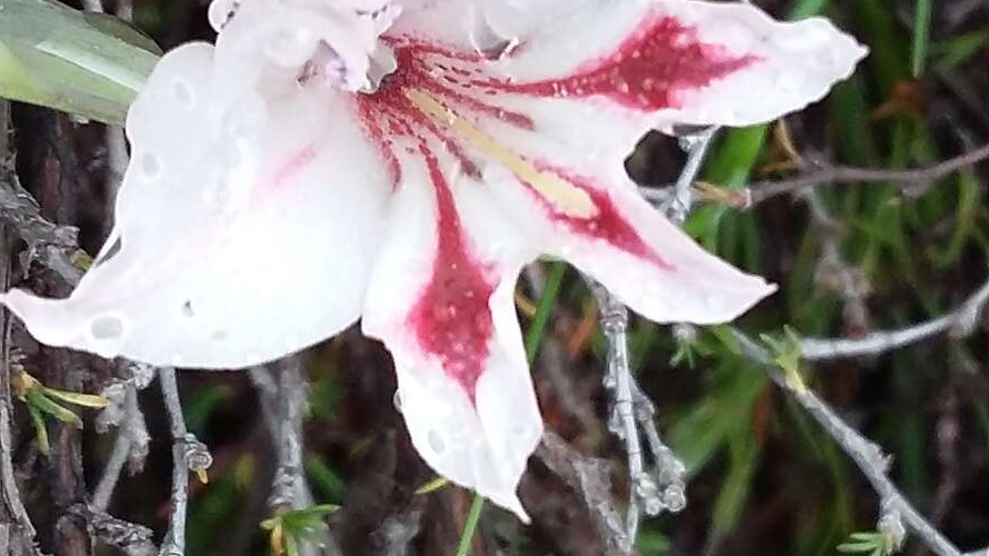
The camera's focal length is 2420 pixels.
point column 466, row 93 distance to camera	20.2 cm
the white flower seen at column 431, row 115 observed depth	20.1 cm
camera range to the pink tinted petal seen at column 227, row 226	18.6 cm
